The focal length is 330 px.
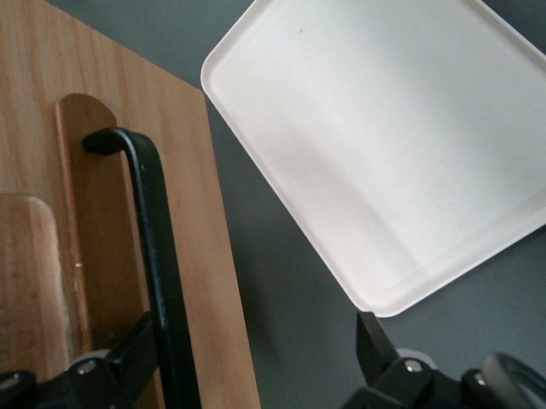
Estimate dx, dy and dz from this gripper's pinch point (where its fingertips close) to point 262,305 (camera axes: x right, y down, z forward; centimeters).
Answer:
(-0.8, 7.1, 24.9)

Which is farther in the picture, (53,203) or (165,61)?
(165,61)

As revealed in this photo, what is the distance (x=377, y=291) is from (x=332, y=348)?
8.5 cm

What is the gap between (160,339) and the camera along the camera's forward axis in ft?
0.388

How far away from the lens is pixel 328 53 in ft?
1.211

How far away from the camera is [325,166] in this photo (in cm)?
37.0

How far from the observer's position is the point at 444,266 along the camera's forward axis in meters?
0.318

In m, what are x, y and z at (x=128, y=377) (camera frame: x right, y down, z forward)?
(-0.050, 0.059, 0.110)

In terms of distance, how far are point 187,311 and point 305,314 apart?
231 mm

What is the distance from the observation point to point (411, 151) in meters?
0.332

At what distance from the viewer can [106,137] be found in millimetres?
134

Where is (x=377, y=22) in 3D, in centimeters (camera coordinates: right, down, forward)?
(10.7, -19.4, 34.7)

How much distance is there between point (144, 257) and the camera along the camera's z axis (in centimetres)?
12.3

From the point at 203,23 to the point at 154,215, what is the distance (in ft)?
1.340

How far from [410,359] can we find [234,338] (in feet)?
0.441

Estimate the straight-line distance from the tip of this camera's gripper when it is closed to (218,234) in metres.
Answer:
0.083

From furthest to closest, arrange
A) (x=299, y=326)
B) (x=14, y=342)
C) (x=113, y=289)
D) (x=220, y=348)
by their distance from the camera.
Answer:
(x=299, y=326) > (x=220, y=348) > (x=113, y=289) > (x=14, y=342)

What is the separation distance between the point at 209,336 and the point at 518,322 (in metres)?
0.280

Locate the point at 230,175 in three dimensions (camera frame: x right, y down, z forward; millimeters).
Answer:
(-60, -37, 424)

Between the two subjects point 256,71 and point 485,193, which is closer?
point 485,193

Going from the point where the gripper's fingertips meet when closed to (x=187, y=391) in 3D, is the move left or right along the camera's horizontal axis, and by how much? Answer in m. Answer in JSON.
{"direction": "left", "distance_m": 0.023}

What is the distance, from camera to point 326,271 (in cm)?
36.9

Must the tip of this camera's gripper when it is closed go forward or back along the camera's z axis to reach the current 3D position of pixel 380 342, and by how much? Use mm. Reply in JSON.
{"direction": "back", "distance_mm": 44}

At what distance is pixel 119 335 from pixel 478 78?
1.161 feet

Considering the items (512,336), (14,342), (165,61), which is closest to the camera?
(14,342)

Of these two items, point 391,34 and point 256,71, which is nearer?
point 391,34

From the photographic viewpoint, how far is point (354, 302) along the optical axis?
348mm
